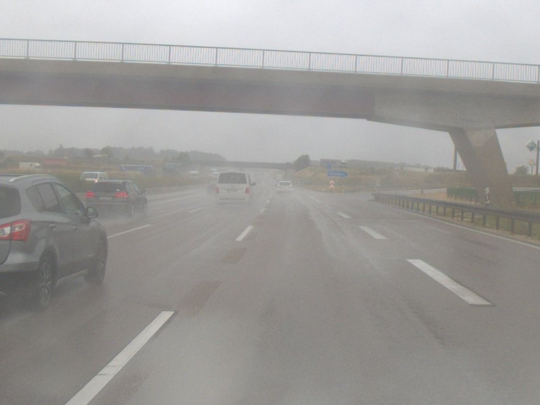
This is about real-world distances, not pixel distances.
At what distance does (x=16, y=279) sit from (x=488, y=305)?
5939 millimetres

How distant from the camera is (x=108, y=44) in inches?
1672

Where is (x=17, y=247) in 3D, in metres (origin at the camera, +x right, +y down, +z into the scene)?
(-2.30, 0.39, 7.40)

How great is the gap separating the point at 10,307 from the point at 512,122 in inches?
1550

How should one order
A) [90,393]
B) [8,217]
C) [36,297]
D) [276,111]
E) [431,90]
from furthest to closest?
[276,111]
[431,90]
[36,297]
[8,217]
[90,393]

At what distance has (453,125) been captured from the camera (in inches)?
1712

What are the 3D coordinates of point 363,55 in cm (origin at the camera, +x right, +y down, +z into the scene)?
(499, -750, 4221)

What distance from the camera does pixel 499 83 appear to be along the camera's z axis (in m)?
42.0

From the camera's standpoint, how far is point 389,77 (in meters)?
42.1

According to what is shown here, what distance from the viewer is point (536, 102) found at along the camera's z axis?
43.3m

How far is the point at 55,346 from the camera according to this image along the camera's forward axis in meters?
7.50

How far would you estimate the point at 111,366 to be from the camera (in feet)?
22.3

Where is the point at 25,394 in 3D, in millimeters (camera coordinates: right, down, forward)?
(-1738, 1306, 5829)

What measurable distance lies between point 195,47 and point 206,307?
3395 cm

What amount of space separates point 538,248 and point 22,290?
14518mm

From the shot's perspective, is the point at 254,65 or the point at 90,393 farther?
the point at 254,65

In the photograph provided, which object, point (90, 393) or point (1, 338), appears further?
point (1, 338)

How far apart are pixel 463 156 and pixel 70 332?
136 ft

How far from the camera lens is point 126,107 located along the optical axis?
154ft

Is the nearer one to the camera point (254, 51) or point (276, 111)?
point (254, 51)

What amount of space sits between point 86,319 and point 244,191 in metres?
32.4

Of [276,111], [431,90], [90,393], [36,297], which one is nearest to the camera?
[90,393]

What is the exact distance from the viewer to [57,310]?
875cm
